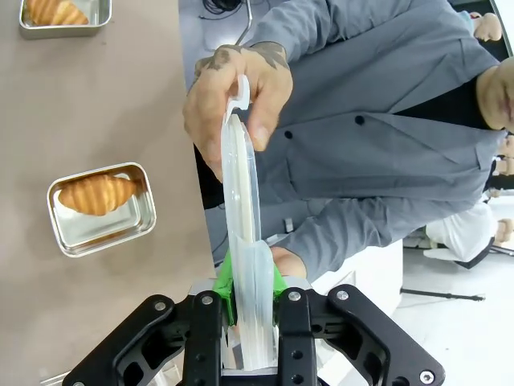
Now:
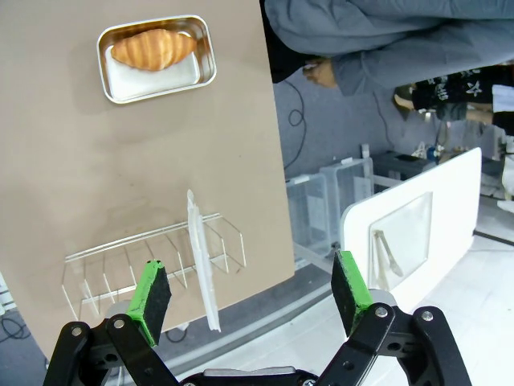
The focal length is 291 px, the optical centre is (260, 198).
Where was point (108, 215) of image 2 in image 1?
[70, 347]
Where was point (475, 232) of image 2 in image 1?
[402, 290]
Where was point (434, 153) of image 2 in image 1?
hidden
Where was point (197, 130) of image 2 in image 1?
[141, 269]
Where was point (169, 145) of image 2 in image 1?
[117, 284]
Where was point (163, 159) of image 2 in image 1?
[114, 297]
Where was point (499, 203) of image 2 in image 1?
[425, 252]
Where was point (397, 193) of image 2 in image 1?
[323, 284]
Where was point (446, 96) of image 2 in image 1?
hidden
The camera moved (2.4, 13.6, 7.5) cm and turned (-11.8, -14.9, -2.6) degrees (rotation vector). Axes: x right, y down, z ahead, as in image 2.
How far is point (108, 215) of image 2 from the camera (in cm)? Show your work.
Same point in image 1: (70, 347)
Lens distortion: too large to triangulate
Depth by eye ≈ 44.9 cm
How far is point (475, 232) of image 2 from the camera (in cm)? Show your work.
Same point in image 1: (402, 290)
Lens distortion: too large to triangulate
Depth by eye ≈ 169.7 cm
